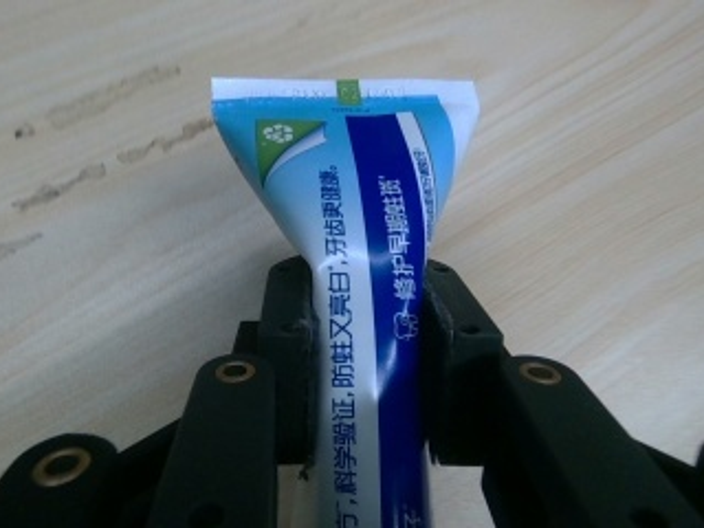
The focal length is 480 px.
Using depth, how far is pixel (619, 31) from the toothpaste tube at (368, 273)?
A: 172 millimetres
B: 79 millimetres
Answer:
A
Is pixel (456, 361) or pixel (25, 335) the nearer one?
A: pixel (456, 361)
B: pixel (25, 335)
Answer:
A
How far into the scene is the toothpaste tube at (368, 273), counting from the camera?
A: 82 millimetres
B: 17 millimetres
C: 38 millimetres
D: 8 millimetres
Answer:
A
Compare the depth of pixel (419, 289) and pixel (619, 31); which is closer to the camera?
A: pixel (419, 289)
B: pixel (619, 31)
Answer:
A
Camera-to-pixel (493, 152) range?
A: 1413 millimetres
B: 165 millimetres
C: 691 millimetres
D: 338 millimetres
Answer:
B
Compute the depth of pixel (590, 25) in camera coordinates.
A: 109 millimetres
B: 327 millimetres
C: 568 millimetres
D: 188 millimetres
Answer:
D
Is distance camera to pixel (698, 300) smaller than 70 millimetres?
A: Yes
B: No
Answer:
B
